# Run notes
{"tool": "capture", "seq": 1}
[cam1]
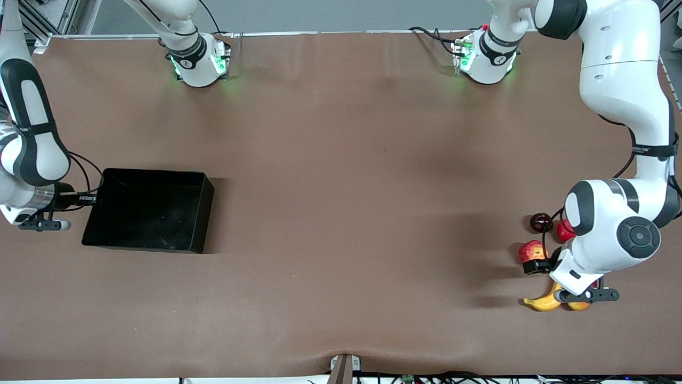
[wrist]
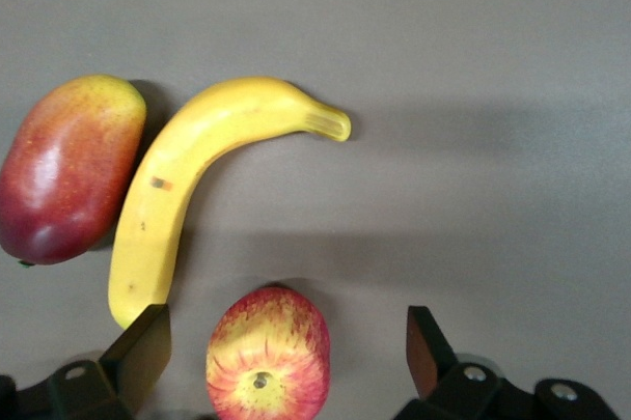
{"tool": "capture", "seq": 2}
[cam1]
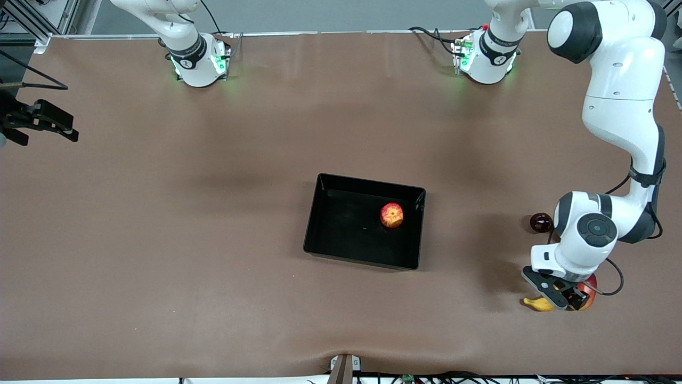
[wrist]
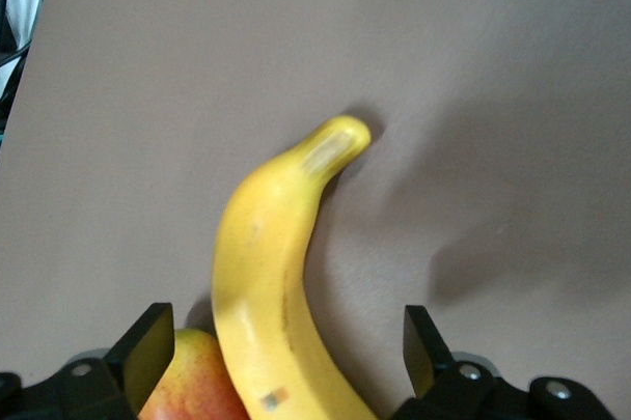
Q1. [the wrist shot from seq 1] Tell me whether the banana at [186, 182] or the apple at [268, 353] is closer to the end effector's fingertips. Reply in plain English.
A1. The apple, it's closer.

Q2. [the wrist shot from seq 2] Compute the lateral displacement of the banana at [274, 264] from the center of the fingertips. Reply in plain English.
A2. Roughly 0.5 cm left.

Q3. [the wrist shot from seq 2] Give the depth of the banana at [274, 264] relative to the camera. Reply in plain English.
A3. Depth: 15.4 cm.

